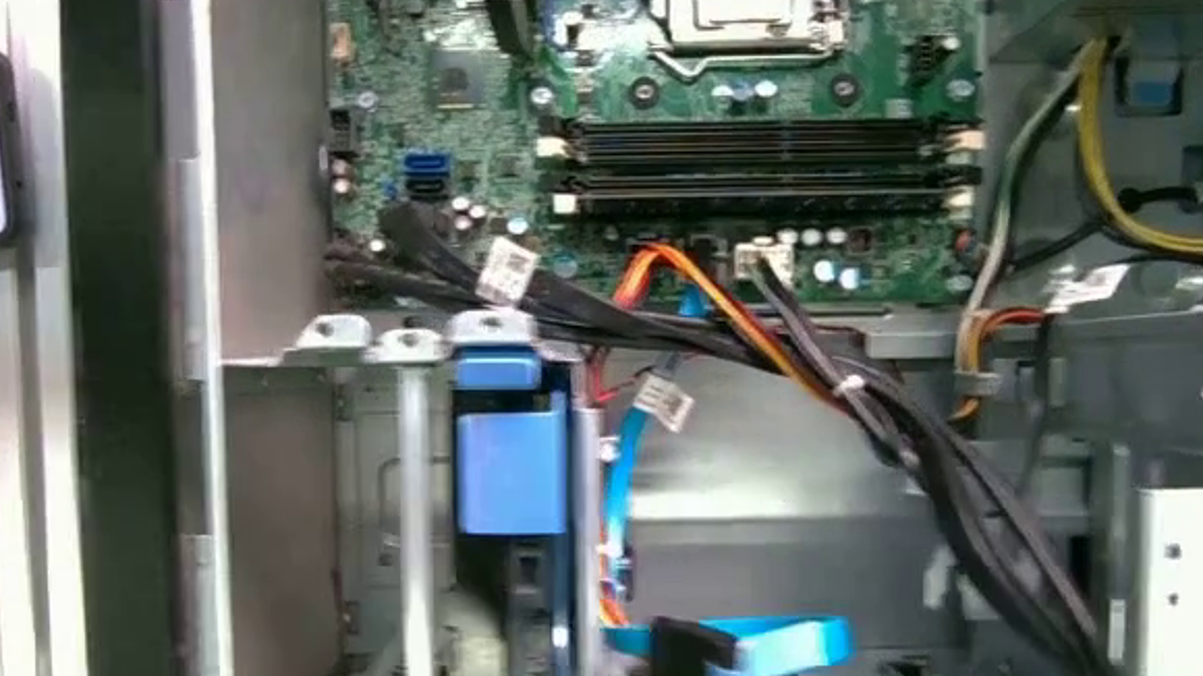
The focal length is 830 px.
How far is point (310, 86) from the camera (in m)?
0.295
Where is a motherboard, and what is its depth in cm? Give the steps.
Position in the image: (739, 83)
Opposite edges: (332, 104), (977, 104)
Size in the image = 977 - 332 = 645 px
Physical size ≈ 24.3 cm
Distance = focal length × physical size / size in the image = 830 × 24.3 / 645 = 31.3 cm
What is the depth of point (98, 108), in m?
0.157
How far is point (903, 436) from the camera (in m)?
0.255
